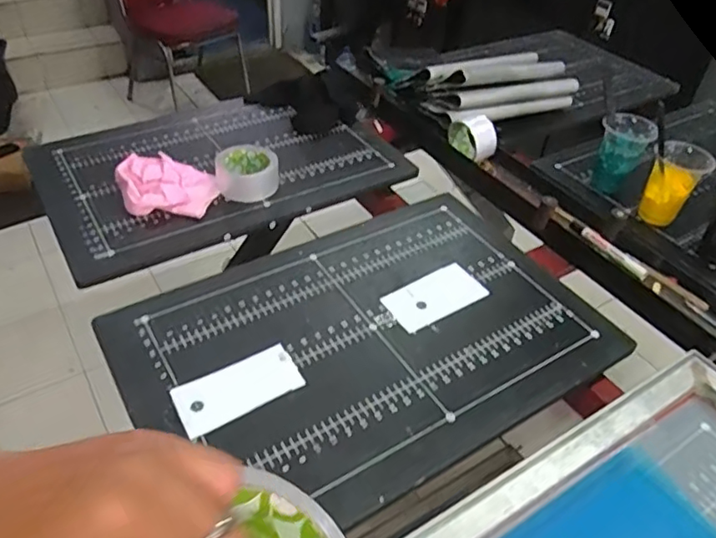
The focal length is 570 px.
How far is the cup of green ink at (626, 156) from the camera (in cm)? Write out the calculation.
Edges: (626, 112), (610, 195)
Actual size ~ 14.5 cm
Size in the image = sqrt((626 - 610)**2 + (195 - 112)**2) = 85 px
Distance = focal length * actual size / size in the image = 570 * 14.5 / 85 = 97.2 cm
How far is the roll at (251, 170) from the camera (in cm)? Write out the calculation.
Edges: (215, 174), (279, 174)
Actual size ~ 10.8 cm
Size in the image = 279 - 215 = 64 px
Distance = focal length * actual size / size in the image = 570 * 10.8 / 64 = 96.2 cm
